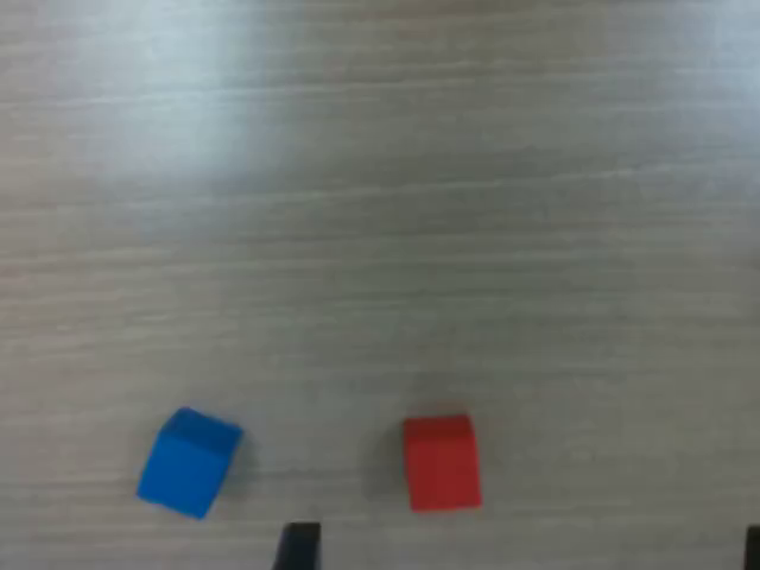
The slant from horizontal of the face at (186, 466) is 3°.
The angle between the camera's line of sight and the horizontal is 82°.
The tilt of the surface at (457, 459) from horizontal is 1°.
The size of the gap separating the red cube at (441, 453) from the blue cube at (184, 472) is 6.0 cm.
